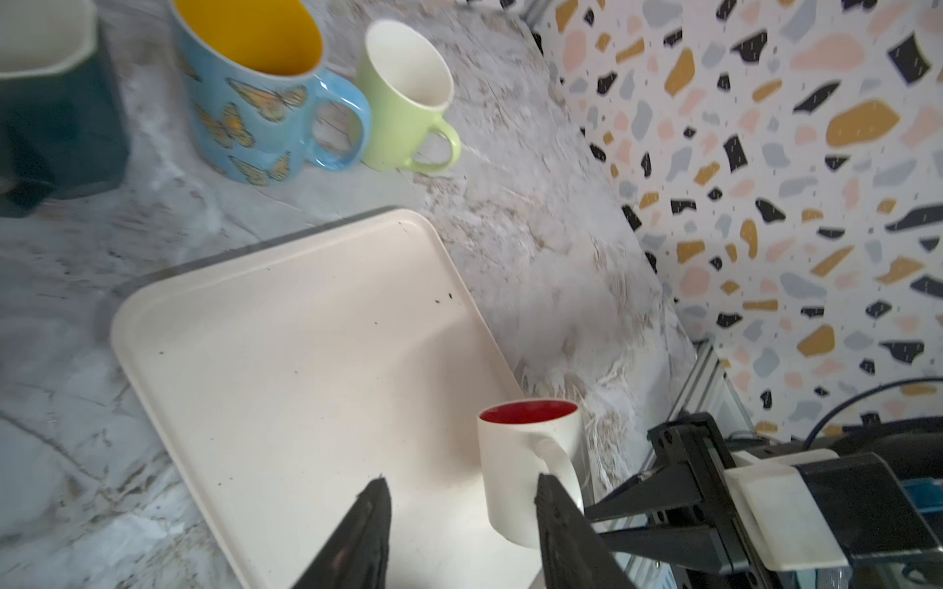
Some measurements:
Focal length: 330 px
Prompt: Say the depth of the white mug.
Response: About 8.7 inches from the camera.

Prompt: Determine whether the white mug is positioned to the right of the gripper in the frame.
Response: yes

